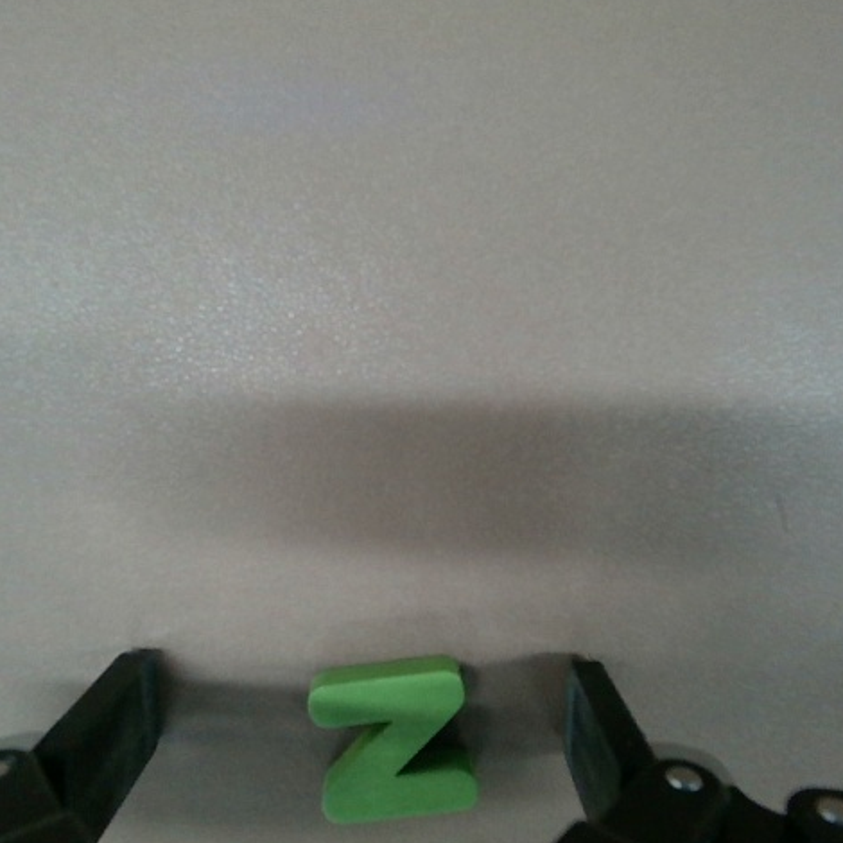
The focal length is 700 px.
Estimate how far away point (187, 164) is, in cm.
14.0
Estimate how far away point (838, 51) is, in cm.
14.0
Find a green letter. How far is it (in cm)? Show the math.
Position in the image: (386, 779)
Edge pixels: (381, 664), (403, 817)
Apparent span = sqrt((403 - 381)^2 + (817 - 664)^2) = 155 px
Real span: about 3.1 cm
Distance from the camera = focal length * real span / apparent span = 700 * 3.1 / 155 = 14.0 cm
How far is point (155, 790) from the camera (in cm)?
14.7
